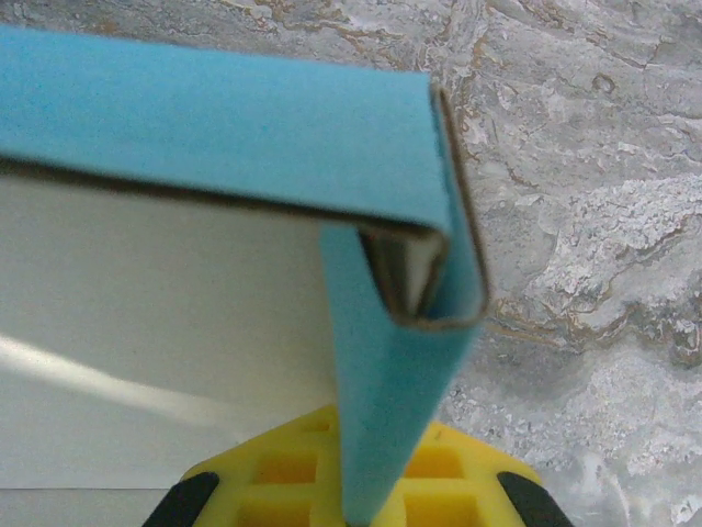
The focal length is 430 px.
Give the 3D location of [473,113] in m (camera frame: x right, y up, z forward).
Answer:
(0.057, 0.071, 0.203)

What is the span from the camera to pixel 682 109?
23.9cm

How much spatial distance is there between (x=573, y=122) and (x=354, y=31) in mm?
119

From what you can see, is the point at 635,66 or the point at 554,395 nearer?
the point at 554,395

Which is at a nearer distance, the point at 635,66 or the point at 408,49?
the point at 408,49

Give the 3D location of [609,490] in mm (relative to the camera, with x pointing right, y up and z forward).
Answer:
(115, -101, 190)

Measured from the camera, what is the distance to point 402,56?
7.81 inches

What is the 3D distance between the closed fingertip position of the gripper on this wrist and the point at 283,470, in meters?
0.024

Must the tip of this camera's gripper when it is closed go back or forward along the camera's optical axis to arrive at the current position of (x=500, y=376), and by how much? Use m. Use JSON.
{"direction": "forward", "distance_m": 0.092}

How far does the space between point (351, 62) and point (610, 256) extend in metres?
0.156

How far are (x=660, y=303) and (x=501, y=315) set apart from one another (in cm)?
9.2

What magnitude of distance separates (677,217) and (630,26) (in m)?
0.111

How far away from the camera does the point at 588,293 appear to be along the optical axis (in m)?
0.203

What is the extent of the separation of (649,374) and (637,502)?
0.058 m

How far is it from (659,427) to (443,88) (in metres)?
0.191

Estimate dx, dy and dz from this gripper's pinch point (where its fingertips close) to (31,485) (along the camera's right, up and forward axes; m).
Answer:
(-0.106, -0.037, 0.045)

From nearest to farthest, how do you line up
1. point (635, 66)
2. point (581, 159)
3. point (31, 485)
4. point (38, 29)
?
point (31, 485) → point (38, 29) → point (581, 159) → point (635, 66)

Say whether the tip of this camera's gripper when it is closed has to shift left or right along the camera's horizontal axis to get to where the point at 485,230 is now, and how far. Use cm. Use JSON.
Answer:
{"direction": "right", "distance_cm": 5.9}

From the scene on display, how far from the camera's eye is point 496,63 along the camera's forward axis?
8.31 inches

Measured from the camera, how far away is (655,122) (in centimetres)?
23.2

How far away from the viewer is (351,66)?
0.190m

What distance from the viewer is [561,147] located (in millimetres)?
213

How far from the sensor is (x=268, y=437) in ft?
0.248

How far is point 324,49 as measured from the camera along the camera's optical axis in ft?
0.617

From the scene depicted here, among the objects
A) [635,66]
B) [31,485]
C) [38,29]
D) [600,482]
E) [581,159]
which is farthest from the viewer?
[635,66]

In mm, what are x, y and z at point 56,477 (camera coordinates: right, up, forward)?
(-97, -70, 140)

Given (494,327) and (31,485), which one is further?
(494,327)
